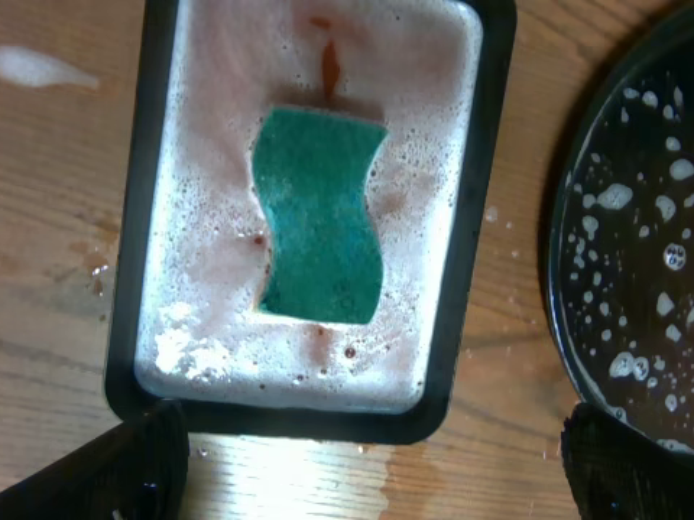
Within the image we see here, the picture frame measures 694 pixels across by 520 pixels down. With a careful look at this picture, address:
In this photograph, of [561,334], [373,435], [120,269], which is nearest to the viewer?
[120,269]

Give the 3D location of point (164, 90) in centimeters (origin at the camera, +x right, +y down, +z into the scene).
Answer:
(-9.5, -8.9, 25.2)

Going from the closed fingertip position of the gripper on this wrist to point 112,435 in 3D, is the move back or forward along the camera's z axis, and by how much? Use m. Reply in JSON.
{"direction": "back", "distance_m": 0.018}

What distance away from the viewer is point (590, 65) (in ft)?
0.98

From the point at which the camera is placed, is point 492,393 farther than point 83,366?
Yes

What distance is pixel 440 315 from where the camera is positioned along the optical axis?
0.955 feet

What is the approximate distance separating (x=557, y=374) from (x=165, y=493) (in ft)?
0.99

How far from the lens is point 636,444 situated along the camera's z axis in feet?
0.23

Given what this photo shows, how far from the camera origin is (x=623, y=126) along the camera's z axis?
0.30 m

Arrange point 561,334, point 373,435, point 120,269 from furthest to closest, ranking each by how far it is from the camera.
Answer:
point 561,334, point 373,435, point 120,269

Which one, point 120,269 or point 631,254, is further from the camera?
point 631,254

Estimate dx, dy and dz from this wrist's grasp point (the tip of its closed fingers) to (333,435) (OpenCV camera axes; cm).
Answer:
(-1.3, 6.8, 17.8)

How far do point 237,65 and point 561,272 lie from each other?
238 mm

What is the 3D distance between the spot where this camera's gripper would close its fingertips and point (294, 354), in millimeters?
194

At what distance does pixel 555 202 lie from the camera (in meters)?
0.30

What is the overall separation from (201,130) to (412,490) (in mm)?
268

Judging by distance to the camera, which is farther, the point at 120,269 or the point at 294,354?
the point at 294,354

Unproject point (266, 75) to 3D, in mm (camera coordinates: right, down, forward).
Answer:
(-44, -103, 264)

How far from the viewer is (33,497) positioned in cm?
6.0

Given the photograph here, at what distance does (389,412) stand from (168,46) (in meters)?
0.24

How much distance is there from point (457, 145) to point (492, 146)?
0.068 feet

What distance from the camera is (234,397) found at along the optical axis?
28.1cm

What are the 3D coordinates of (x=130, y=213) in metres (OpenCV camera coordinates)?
(-0.112, -0.024, 0.250)

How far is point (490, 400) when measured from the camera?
12.60 inches

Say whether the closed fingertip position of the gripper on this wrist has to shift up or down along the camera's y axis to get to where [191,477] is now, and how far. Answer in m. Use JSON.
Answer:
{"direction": "down", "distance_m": 0.102}

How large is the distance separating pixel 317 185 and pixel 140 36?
12.6 cm

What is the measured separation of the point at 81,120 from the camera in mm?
263
